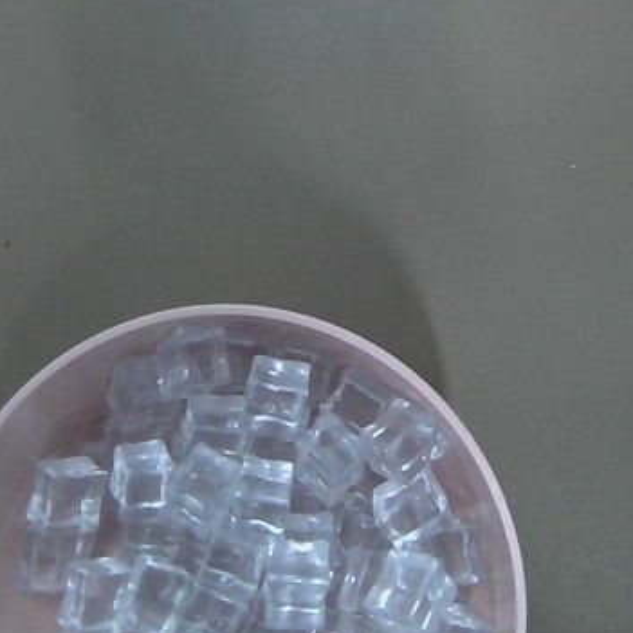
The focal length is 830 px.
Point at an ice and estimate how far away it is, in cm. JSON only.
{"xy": [406, 509], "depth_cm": 31.1}
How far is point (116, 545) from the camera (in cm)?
32.5
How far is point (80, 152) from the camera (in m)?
0.383
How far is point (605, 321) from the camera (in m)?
0.373
